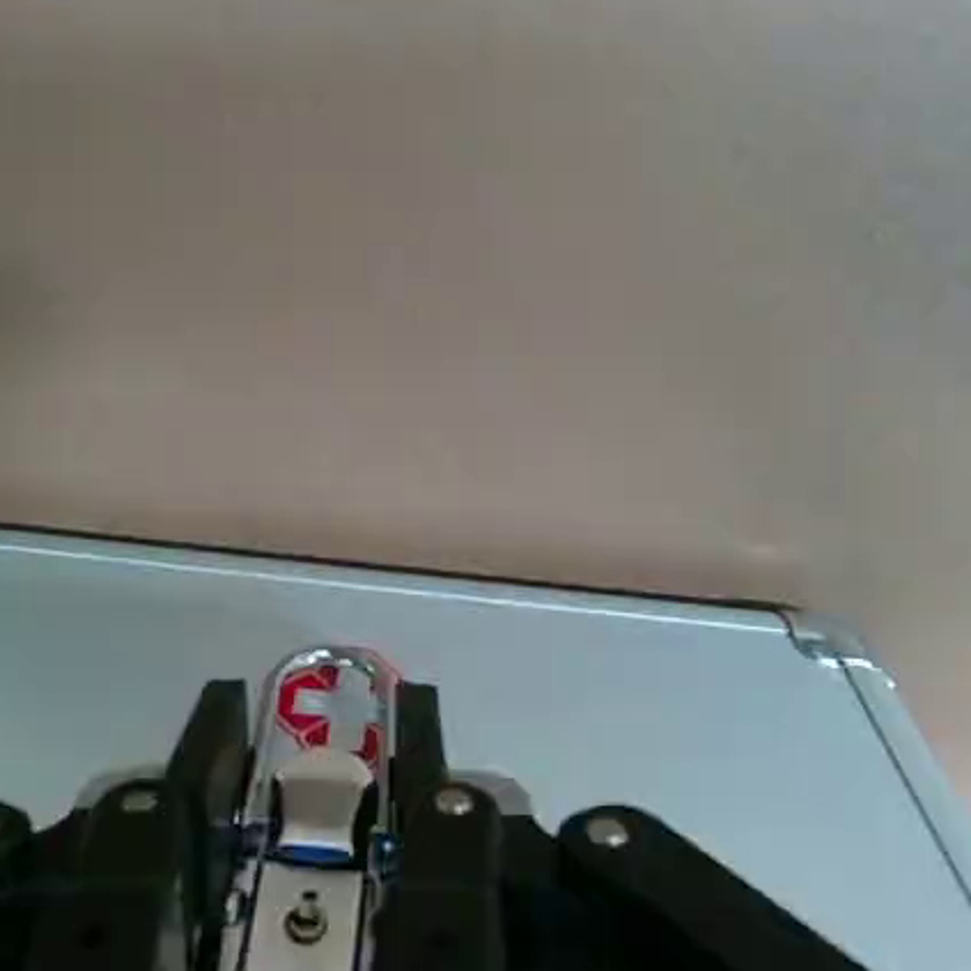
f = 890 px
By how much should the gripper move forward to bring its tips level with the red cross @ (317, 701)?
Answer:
2.0 cm
